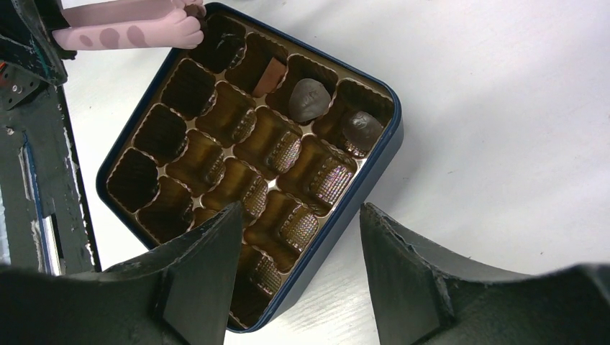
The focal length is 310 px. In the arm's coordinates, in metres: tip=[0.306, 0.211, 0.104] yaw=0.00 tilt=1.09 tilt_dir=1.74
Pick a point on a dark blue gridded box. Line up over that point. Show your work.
Dark blue gridded box: pixel (212, 150)
Going straight down, the gripper lands at: (322, 213)
Error right in the image: about -0.093 m
Error up in the image: about 0.051 m
Image right, in the arm's axes = (cos(yaw), sin(yaw)) = (cos(0.00), sin(0.00)) = (1.000, 0.000)
Image up, in the arm's axes = (-sin(yaw), cos(yaw)) = (0.000, 1.000)
Move = error right * image right + error up * image up = -0.093 * (1.000, 0.000) + 0.051 * (0.000, 1.000) = (-0.093, 0.051) m
Goal = tip + move = (0.306, 0.211) + (-0.093, 0.051) = (0.213, 0.262) m
Distance to move = sqrt((-0.093)^2 + 0.051^2) = 0.106 m
Already lined up (within 0.02 m)? 0.106 >= 0.02, so no
